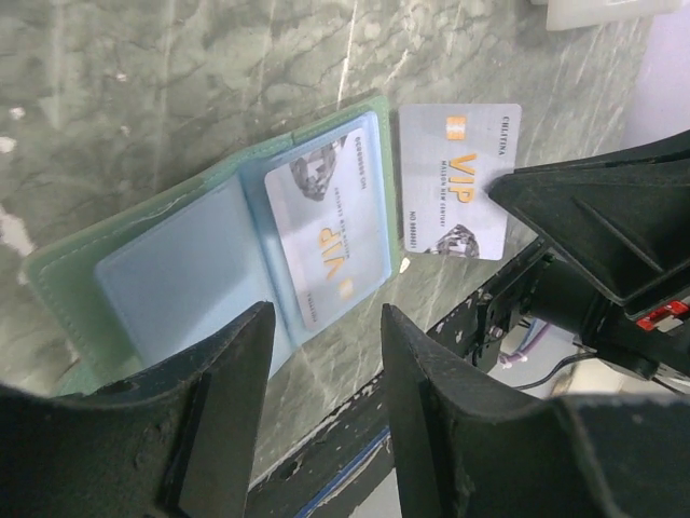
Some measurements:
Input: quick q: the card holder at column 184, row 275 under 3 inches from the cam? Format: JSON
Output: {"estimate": false}
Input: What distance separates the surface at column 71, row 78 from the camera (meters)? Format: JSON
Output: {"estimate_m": 0.116}
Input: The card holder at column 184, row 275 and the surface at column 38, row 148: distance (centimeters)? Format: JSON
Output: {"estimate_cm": 5.5}
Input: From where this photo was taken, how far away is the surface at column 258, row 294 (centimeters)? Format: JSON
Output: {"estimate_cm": 17.6}
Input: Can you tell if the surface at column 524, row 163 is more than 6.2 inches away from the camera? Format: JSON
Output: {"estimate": true}
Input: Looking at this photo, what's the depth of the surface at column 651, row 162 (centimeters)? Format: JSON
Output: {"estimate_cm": 17.9}
